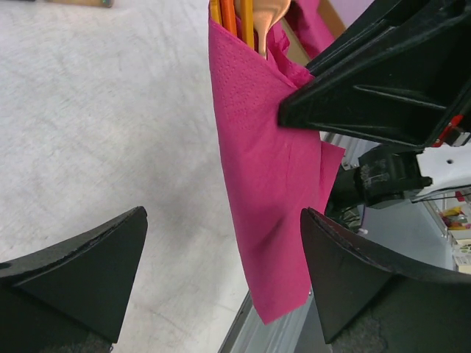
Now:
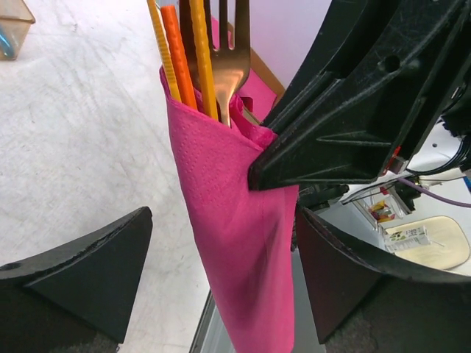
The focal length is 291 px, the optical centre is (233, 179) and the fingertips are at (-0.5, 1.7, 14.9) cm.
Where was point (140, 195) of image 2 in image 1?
[209, 155]
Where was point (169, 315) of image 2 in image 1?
[222, 277]
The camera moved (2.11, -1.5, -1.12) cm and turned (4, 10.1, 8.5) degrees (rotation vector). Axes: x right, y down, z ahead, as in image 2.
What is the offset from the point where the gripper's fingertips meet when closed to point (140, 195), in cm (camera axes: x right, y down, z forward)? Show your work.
Same point in image 1: (209, 155)
Lens distortion: small
With the camera's turn undone = (209, 155) rotated by (-4, -10.1, -8.5) degrees = (154, 183)
Disparity in x = 154 - 140 = 14 px
Pixels from centre = 154 - 233 = -79 px
Depth = (focal length * move right - pixels from centre * move ahead) / disparity = (291 * 2.11 - (-79) * (-1.12)) / 14 = (614.01 - 88.48) / 14 = 525.53 / 14 = 37.5 cm
Right of the camera = (x - centre x) * depth / focal length = (140 - 233) * 37.5 / 291 = -12.0 cm
Down from the camera = (y - centre y) * depth / focal length = (195 - 179) * 37.5 / 291 = 2.1 cm
From the fingertips = (right, down, depth) - fingertips = (-12.0, 2.1, 37.5) - (-0.5, 1.7, 14.9) = (-11.5, 0.4, 22.6) cm
Is that point where the fingertips would close? no
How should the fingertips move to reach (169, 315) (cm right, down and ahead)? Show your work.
Same point in image 1: (222, 277)
Lens distortion: small
With the camera's turn undone = (222, 277) rotated by (-4, -10.1, -8.5) degrees = (186, 307)
Disparity in x = 186 - 169 = 17 px
Pixels from centre = 186 - 233 = -47 px
Depth = (focal length * move right - pixels from centre * move ahead) / disparity = (291 * 2.11 - (-47) * (-1.12)) / 17 = (614.01 - 52.64) / 17 = 561.37 / 17 = 33.0 cm
Right of the camera ≈ -7.4 cm
Down from the camera ≈ 15.6 cm
From the fingertips = (right, down, depth) - fingertips = (-7.4, 15.6, 33.0) - (-0.5, 1.7, 14.9) = (-6.9, 13.9, 18.1) cm
Is that point where the fingertips would close? no
